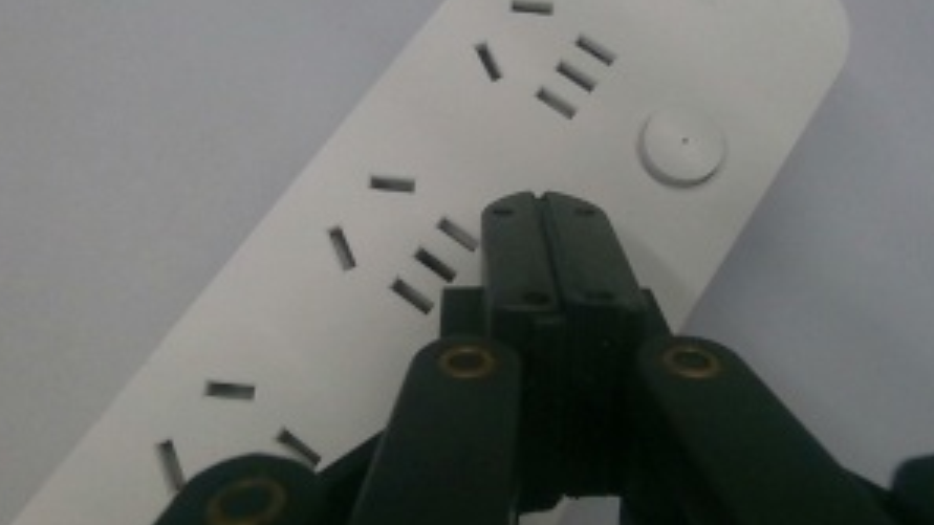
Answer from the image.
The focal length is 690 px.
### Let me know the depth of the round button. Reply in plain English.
117mm or so.

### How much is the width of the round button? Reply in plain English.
15mm, roughly.

